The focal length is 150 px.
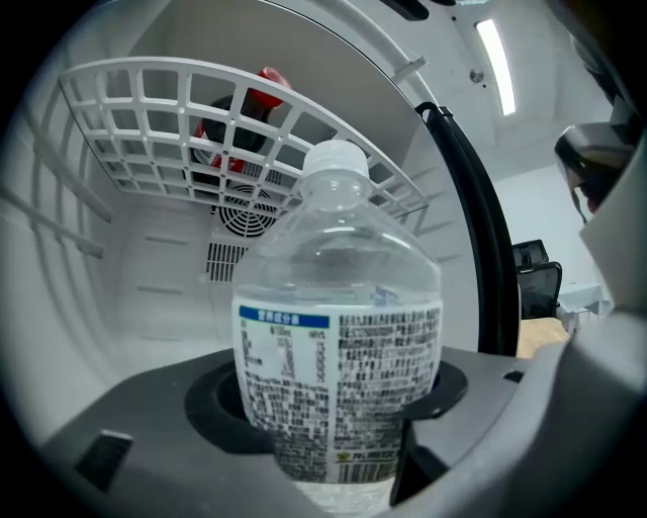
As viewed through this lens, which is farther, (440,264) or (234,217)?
(234,217)

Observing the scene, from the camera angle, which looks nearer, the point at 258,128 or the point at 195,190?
the point at 258,128

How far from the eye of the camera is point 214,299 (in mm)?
156

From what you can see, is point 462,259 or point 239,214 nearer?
point 462,259

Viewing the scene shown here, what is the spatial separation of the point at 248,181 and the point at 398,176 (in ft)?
0.454

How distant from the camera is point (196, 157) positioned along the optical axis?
0.308 ft

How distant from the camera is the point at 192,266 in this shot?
0.480 feet

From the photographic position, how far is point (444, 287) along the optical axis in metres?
0.143

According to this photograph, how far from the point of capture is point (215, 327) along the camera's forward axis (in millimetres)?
150

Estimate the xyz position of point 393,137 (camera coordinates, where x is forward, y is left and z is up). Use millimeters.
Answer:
(199, -114, 204)

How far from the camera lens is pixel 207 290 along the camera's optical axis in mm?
153

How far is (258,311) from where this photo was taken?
6.3cm

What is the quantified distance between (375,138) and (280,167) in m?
0.203

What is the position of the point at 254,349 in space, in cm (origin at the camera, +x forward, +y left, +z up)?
(6.0, 3.2, -4.1)

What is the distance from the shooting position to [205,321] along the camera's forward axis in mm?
145

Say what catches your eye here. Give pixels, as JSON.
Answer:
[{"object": "clear water bottle", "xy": [340, 333]}, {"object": "white wire shelf", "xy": [142, 112]}]

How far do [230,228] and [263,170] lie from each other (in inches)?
3.74

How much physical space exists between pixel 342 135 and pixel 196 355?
0.877 ft
